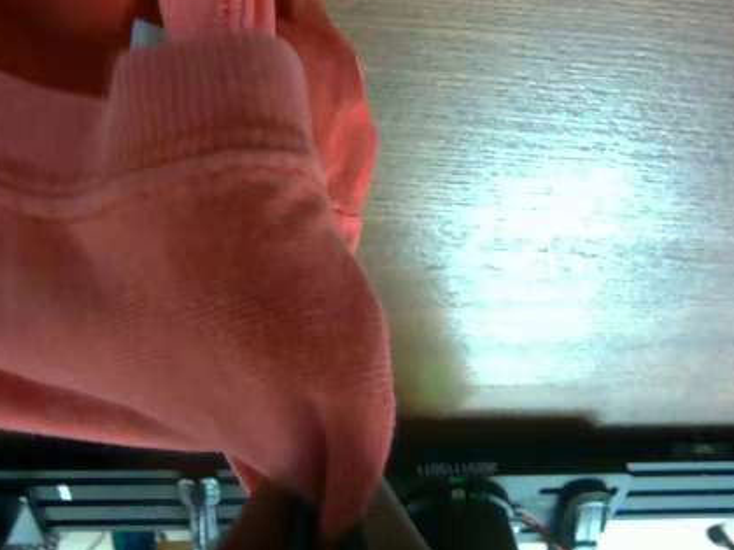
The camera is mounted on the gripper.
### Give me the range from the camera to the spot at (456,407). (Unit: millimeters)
Its depth is about 317 millimeters.

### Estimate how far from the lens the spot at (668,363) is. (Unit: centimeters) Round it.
Close to 31 centimeters.

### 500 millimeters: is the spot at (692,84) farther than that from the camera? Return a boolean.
False

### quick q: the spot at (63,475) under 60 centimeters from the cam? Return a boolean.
True

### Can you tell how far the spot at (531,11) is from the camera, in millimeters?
It's roughly 196 millimeters from the lens.

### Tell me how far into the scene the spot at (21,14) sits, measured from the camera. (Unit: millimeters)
Close to 172 millimeters.

